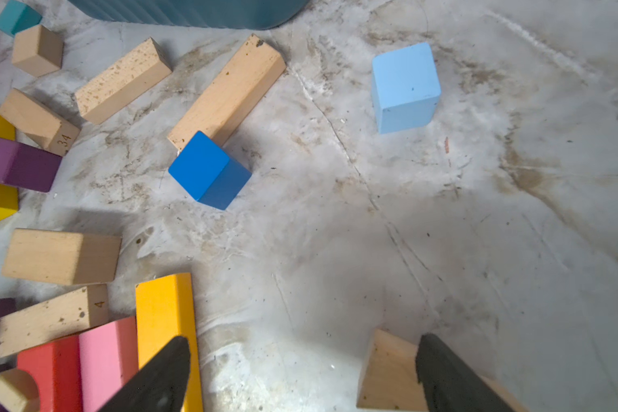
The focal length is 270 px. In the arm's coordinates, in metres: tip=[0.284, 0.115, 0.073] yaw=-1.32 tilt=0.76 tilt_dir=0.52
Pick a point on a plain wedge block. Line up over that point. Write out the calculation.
Plain wedge block: pixel (388, 374)
Where the gripper would land: (331, 323)
Error right in the image ≈ 0.028 m
Error up in the image ≈ -0.012 m
Image right, in the arm's axes = (cos(yaw), sin(yaw)) = (cos(-1.32), sin(-1.32)) = (0.248, -0.969)
Image up, in the arm's axes = (-sin(yaw), cos(yaw)) = (0.969, 0.248)
Move = error right · image right + error up · image up = 0.028 · (0.248, -0.969) + (-0.012) · (0.969, 0.248) = (-0.005, -0.030) m
Goal = tip + move = (0.284, 0.115) + (-0.005, -0.030) = (0.279, 0.085) m
Distance to move = √((-0.005)² + (-0.030)²) = 0.030 m
Already lined up (within 0.02 m)? 0.030 ≥ 0.02, so no
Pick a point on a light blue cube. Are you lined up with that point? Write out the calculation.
Light blue cube: pixel (406, 89)
Where the gripper would land: (331, 323)
Error right in the image ≈ 0.044 m
Error up in the image ≈ 0.108 m
Image right, in the arm's axes = (cos(yaw), sin(yaw)) = (cos(-1.32), sin(-1.32)) = (0.248, -0.969)
Image up, in the arm's axes = (-sin(yaw), cos(yaw)) = (0.969, 0.248)
Move = error right · image right + error up · image up = 0.044 · (0.248, -0.969) + 0.108 · (0.969, 0.248) = (0.116, -0.016) m
Goal = tip + move = (0.284, 0.115) + (0.116, -0.016) = (0.400, 0.099) m
Distance to move = √(0.116² + (-0.016)²) = 0.117 m
Lined up (within 0.02 m)? 0.117 ≥ 0.02, so no
